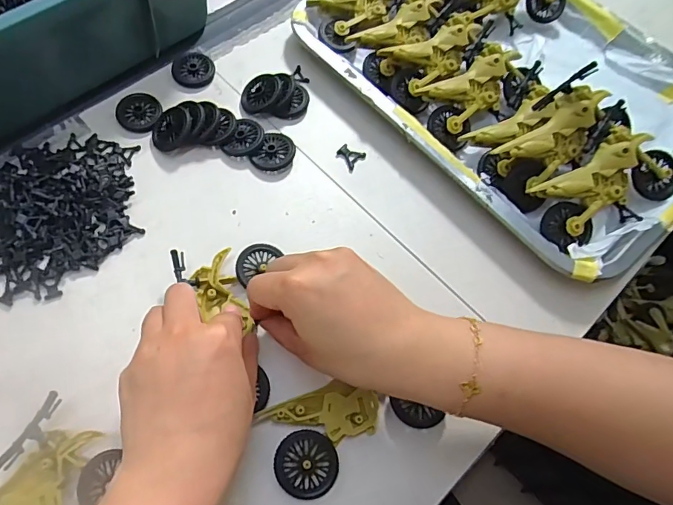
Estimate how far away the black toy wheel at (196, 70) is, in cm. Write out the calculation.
Endpoints: (171, 70), (215, 70)
True span ≈ 4.0 cm
Span in pixels = 215 - 171 = 44 px
Focal length ≈ 470 px
Depth = focal length · true span / span in pixels = 470 · 4.0 / 44 = 42.7 cm
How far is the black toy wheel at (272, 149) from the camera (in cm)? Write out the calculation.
Endpoints: (250, 155), (295, 154)
True span ≈ 3.7 cm
Span in pixels = √((295 - 250)² + (155 - 154)²) = 45 px
Depth = focal length · true span / span in pixels = 470 · 3.7 / 45 = 38.6 cm
